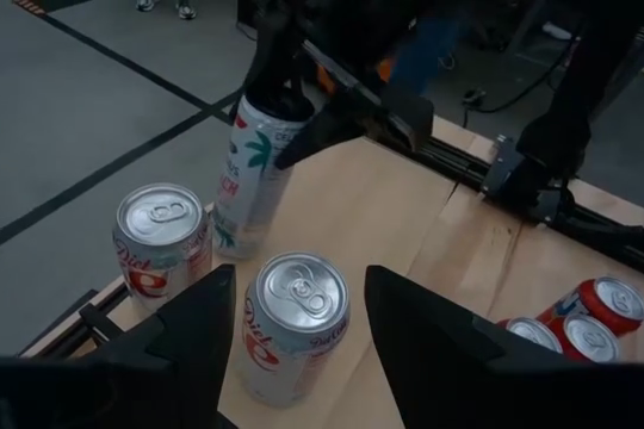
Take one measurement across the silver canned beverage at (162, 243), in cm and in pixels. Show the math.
Physical size ≈ 6.2 cm
Edge pixels: (118, 258), (208, 228)
Size in pixels = √((208 - 118)² + (258 - 228)²) = 95 px
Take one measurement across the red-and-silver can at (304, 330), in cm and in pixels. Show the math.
Physical size ≈ 5.8 cm
Edge pixels: (243, 324), (342, 334)
Size in pixels = √((342 - 243)² + (334 - 324)²) = 100 px
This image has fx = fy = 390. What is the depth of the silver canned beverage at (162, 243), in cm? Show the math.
Depth = focal length × physical size / size in pixels = 390 × 6.2 / 95 = 25.5 cm
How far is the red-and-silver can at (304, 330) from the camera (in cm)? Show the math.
Depth = focal length × physical size / size in pixels = 390 × 5.8 / 100 = 22.6 cm
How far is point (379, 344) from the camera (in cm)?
9.6
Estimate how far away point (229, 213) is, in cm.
33.3
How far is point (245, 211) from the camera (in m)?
0.325
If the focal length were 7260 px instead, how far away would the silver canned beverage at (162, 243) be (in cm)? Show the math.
Depth = focal length × physical size / size in pixels = 7260 × 6.2 / 95 = 473.8 cm
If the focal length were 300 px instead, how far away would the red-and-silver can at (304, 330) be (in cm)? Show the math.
Depth = focal length × physical size / size in pixels = 300 × 5.8 / 100 = 17.4 cm
